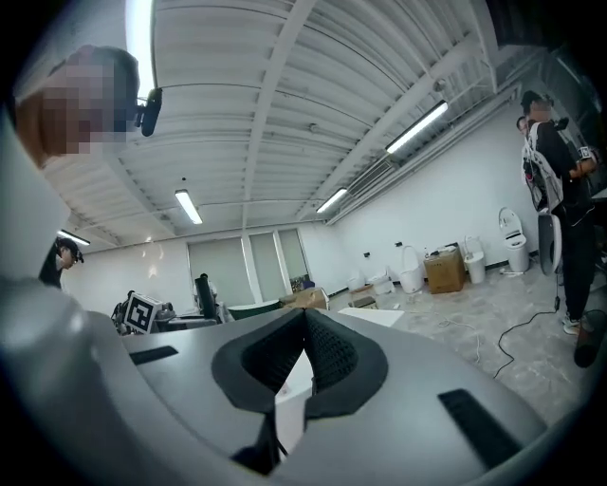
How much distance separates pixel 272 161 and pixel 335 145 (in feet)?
3.593

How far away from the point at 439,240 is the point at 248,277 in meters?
4.983

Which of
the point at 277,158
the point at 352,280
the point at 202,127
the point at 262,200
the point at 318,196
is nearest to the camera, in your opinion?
the point at 202,127

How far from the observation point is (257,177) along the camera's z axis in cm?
249.3

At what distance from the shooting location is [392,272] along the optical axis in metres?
3.730

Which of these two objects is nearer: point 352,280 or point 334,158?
point 334,158

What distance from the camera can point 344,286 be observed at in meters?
4.966

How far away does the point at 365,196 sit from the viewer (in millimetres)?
3653

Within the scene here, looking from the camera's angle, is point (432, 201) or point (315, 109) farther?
point (432, 201)

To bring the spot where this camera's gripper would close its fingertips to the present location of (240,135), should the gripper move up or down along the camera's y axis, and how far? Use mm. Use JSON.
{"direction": "up", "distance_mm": 1398}

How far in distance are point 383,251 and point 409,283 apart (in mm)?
1367

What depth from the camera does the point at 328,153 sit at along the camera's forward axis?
7.619 feet

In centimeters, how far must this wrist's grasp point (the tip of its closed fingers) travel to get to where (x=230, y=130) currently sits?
213.0

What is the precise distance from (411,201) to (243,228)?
14.927 ft

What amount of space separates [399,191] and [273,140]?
3219 millimetres

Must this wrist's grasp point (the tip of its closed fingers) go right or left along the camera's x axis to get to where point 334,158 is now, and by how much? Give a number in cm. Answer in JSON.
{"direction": "right", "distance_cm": 54.2}

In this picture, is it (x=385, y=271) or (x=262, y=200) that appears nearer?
(x=262, y=200)

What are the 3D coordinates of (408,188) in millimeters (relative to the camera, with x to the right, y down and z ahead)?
(2534, -1266, 3027)

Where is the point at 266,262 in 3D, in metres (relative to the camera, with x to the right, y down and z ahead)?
(-1.192, 0.703, 4.319)

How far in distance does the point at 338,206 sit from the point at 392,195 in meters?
1.830

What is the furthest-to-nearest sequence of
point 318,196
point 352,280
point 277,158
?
point 352,280 > point 318,196 > point 277,158

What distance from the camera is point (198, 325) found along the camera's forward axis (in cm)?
21.5

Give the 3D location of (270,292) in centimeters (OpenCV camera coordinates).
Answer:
(-103.9, 158.1, 407.5)

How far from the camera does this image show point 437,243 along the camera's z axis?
8.513ft

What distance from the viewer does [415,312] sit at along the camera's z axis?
1808 mm

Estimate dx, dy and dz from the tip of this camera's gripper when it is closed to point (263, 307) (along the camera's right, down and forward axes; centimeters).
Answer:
(-99.2, 153.1, 302.6)

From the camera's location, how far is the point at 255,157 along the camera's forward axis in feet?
5.766
